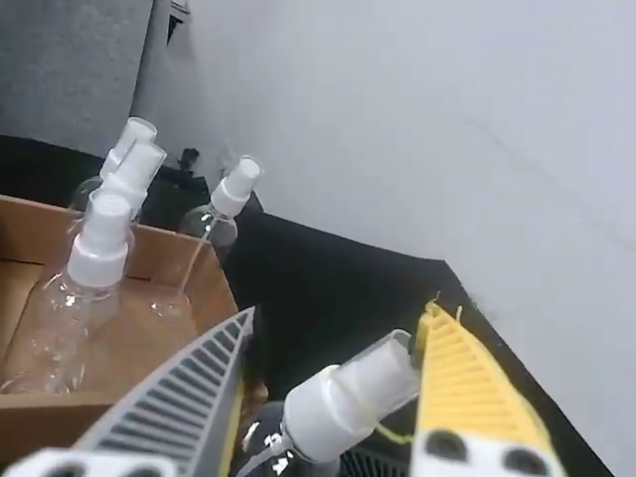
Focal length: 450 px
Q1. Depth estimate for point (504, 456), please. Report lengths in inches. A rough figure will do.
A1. roughly 3 in

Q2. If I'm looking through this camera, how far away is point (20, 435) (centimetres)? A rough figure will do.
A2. roughly 21 cm

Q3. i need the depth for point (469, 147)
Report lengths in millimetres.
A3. roughly 688 mm

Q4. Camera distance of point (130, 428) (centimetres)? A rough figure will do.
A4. roughly 8 cm

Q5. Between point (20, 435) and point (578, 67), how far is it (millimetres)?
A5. roughly 684 mm

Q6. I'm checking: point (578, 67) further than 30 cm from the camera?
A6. yep

